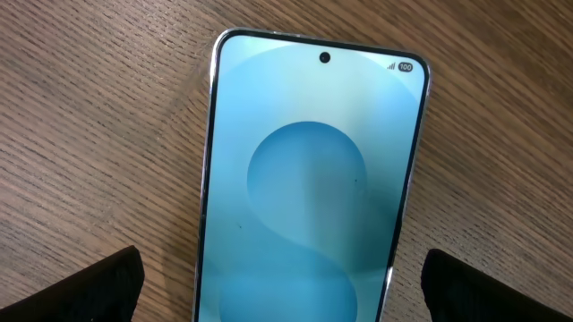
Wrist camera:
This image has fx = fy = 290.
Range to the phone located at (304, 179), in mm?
It's roughly 101 millimeters from the lens.
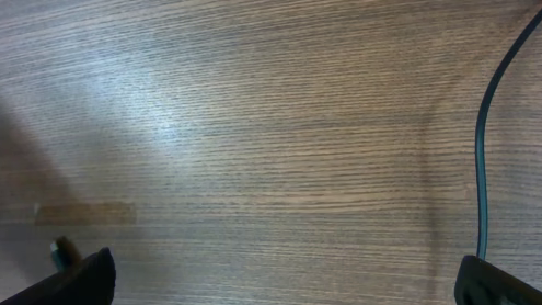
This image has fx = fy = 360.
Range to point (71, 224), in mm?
It's roughly 265 millimeters from the lens.
